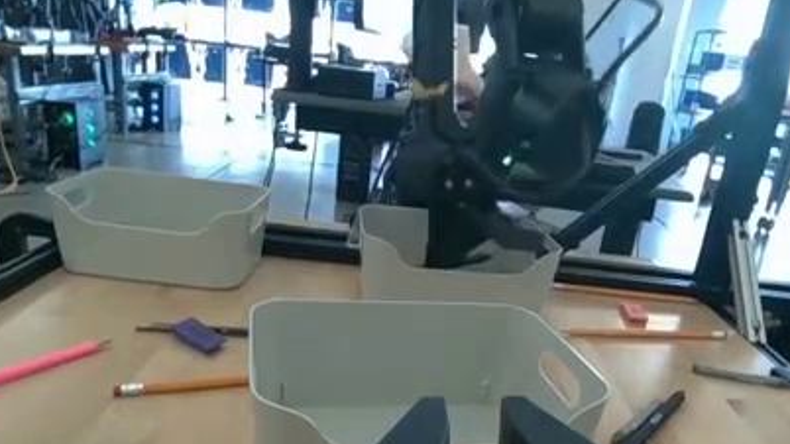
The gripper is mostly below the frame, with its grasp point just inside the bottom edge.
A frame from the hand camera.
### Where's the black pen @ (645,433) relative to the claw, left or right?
Right

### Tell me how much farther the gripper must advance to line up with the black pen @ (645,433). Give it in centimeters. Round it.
31 centimeters

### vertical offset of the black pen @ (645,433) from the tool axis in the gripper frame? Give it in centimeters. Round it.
Down 18 centimeters

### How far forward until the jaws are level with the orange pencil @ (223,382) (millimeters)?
324 millimeters

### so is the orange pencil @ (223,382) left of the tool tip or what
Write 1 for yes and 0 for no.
1

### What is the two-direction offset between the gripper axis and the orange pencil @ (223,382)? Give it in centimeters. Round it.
Left 15 centimeters and down 15 centimeters

